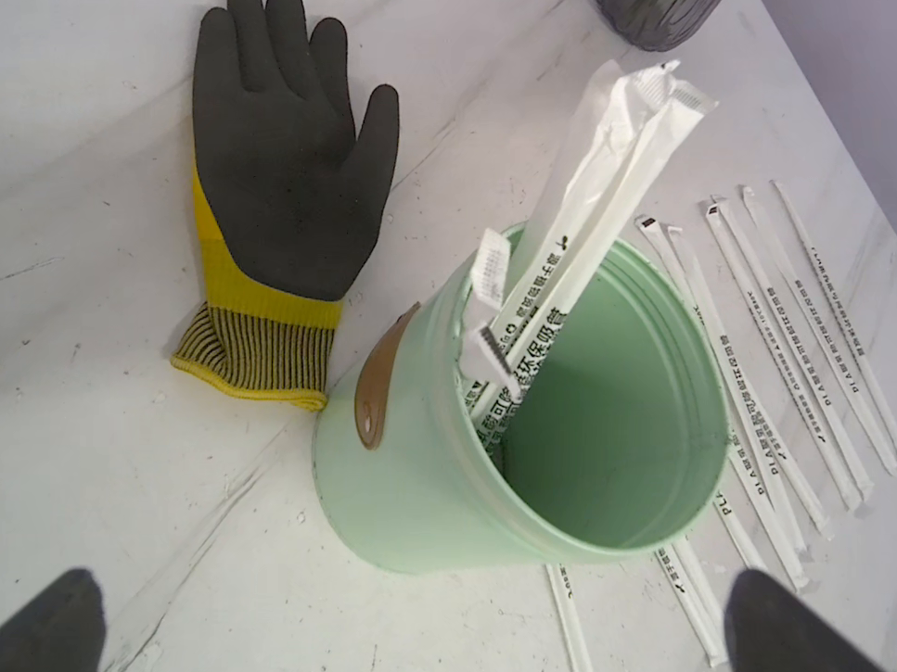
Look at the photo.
What direction, left or right, puts the gripper in line with the black-and-yellow glove? left
From the wrist camera view, is the mint-green storage container at column 618, row 431 on the gripper's left side? No.
Find the distance between the mint-green storage container at column 618, row 431 and the camera. (in centimeters) Number only. 25.3
